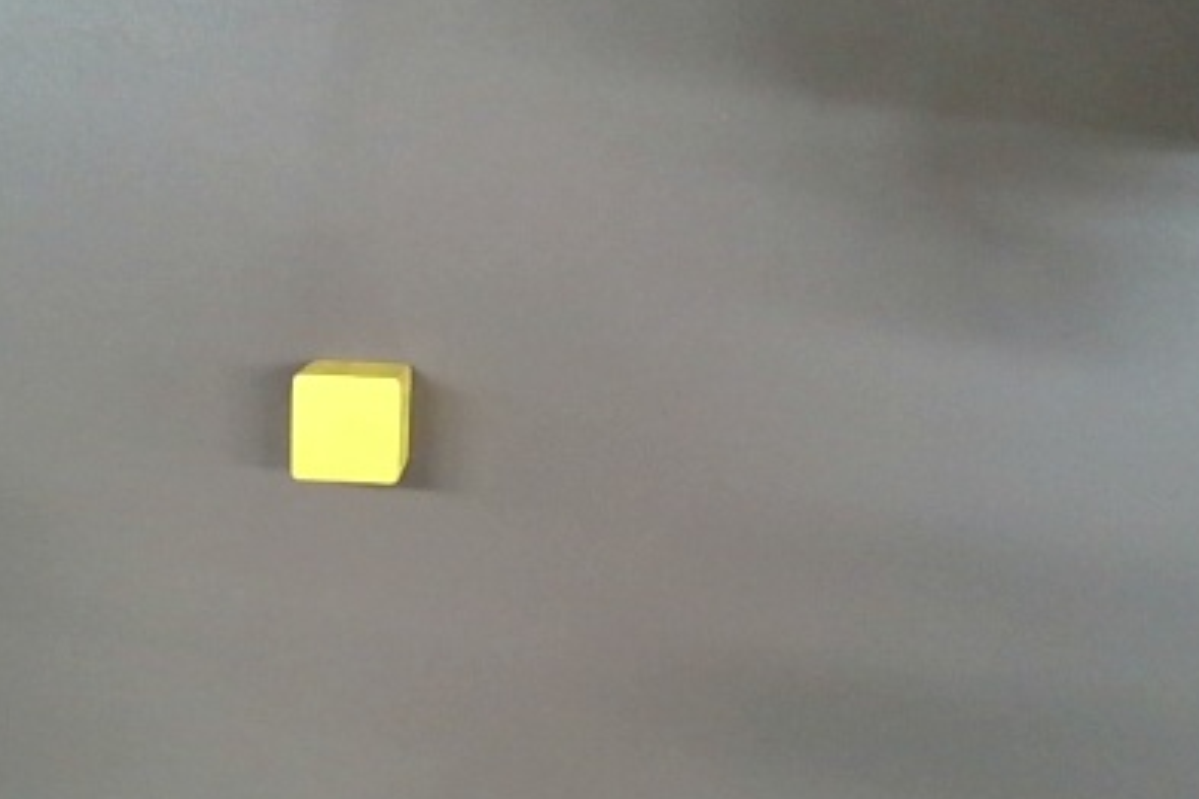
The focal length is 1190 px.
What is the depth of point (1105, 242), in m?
0.556
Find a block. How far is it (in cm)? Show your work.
Position in the image: (352, 407)
Endpoints: (350, 361), (350, 483)
Size in pixels = 483 − 361 = 122 px
Physical size ≈ 5.6 cm
Distance from the camera = focal length × physical size / size in pixels = 1190 × 5.6 / 122 = 54.6 cm
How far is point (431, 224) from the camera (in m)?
0.570
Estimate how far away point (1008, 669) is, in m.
0.597
